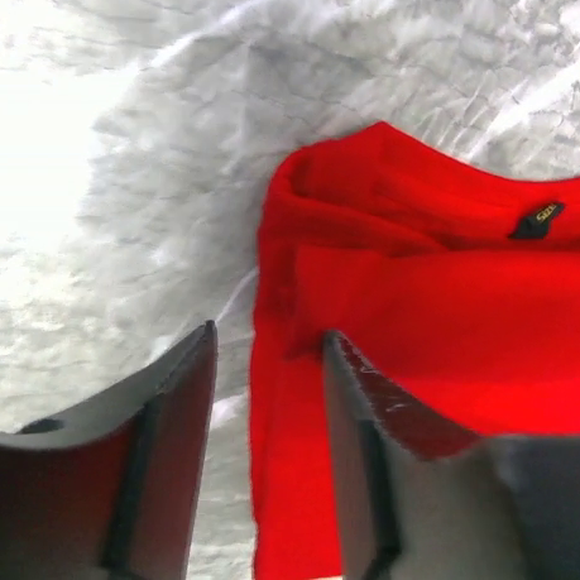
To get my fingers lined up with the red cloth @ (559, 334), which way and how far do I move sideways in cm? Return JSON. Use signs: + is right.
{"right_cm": 11.4}
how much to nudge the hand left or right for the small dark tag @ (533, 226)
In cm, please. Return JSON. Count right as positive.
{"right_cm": 10.2}
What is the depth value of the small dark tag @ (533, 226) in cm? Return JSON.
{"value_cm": 19.5}
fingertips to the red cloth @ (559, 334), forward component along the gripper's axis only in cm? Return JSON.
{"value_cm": 2.9}
